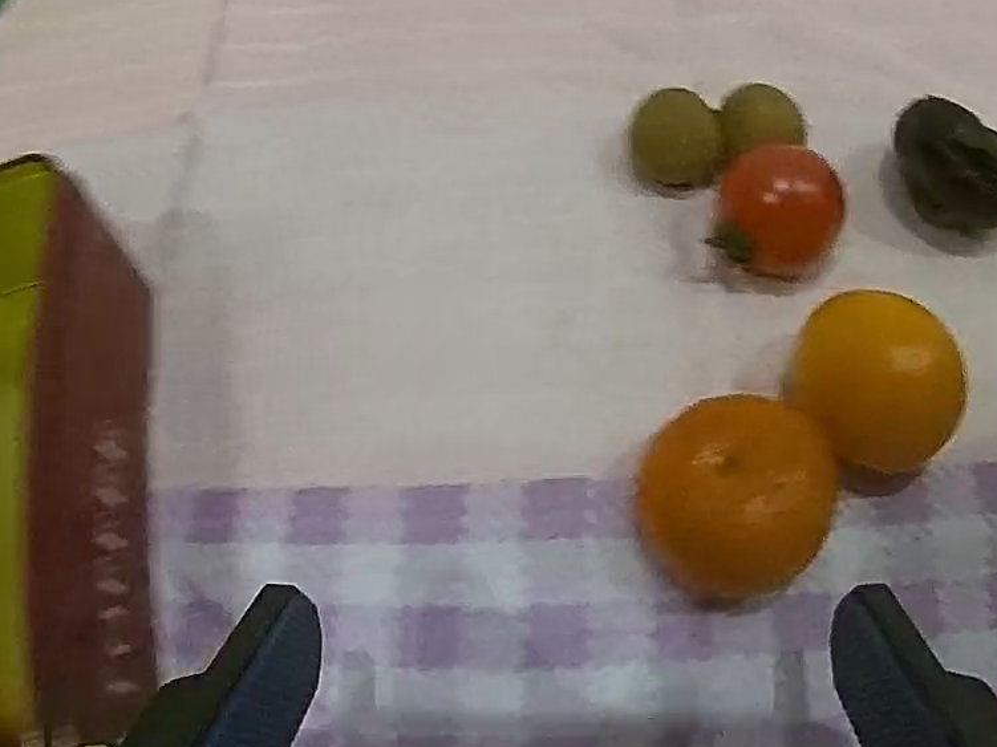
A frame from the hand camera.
What's the grasp width for the smooth orange near <734, 487>, in cm? Reply in plain English.
=> It measures about 4 cm.
Tell me how far it is between the smooth orange near <734, 487> and the red tomato near <779, 199>. Use cm. Reply in plain English.
=> My estimate is 7 cm.
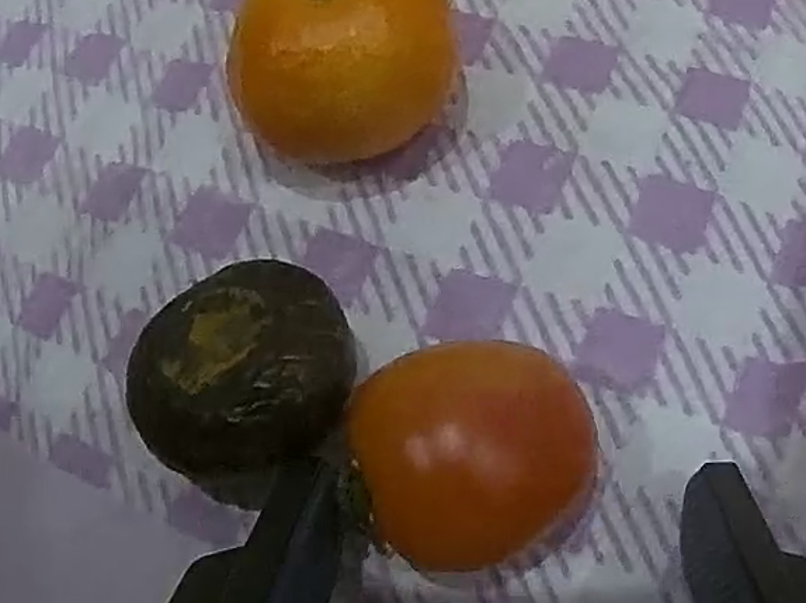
What's the grasp width for the red-orange tomato near <469, 443>, in cm? Reply in plain English.
=> It measures about 3 cm.
